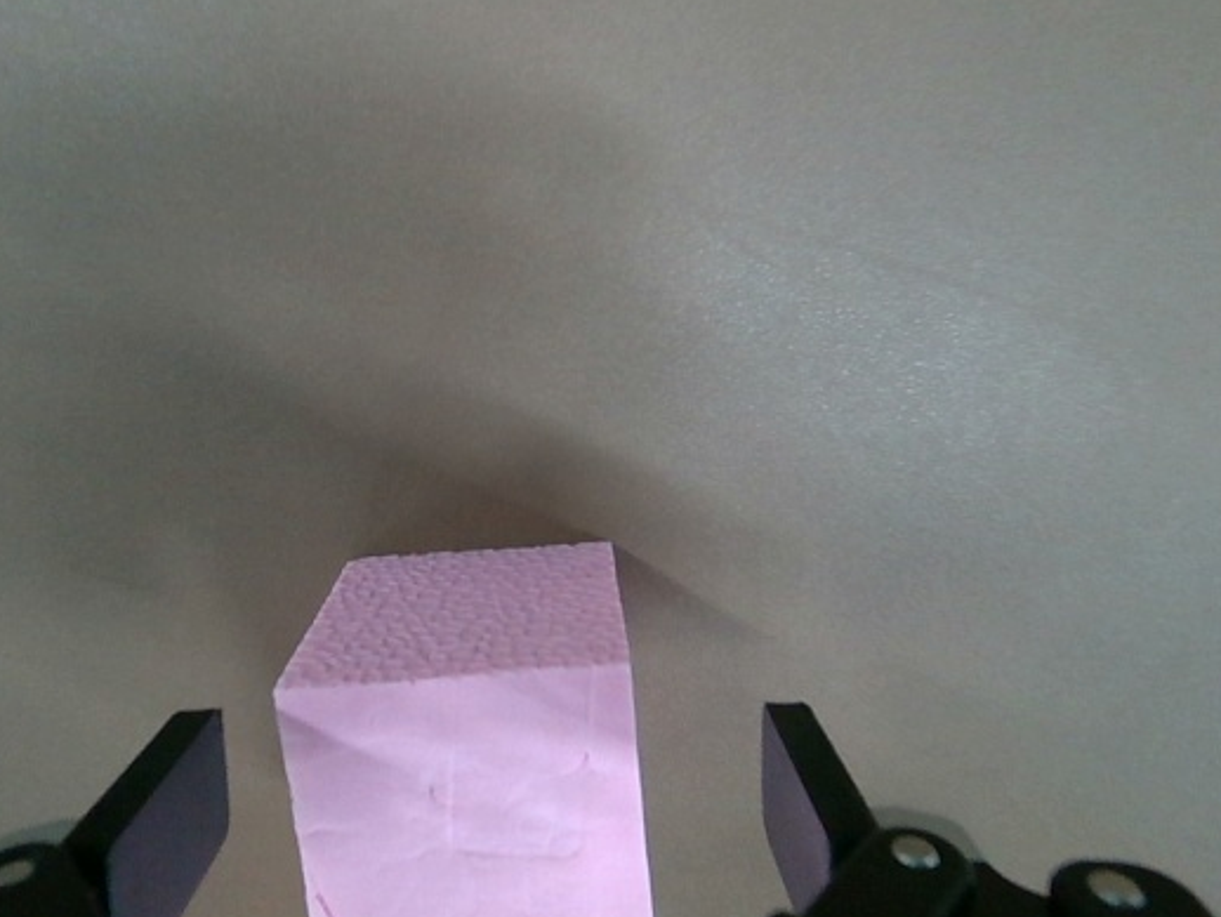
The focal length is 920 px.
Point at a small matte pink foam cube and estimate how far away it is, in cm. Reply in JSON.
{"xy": [458, 687], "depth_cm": 15.2}
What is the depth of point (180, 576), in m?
0.208
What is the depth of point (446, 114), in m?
0.190
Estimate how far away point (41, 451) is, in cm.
20.2
